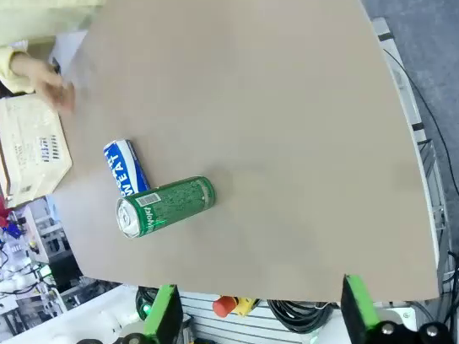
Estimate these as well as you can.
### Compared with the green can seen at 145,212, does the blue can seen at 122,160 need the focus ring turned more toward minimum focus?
No

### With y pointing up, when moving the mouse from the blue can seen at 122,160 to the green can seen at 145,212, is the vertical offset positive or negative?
Negative

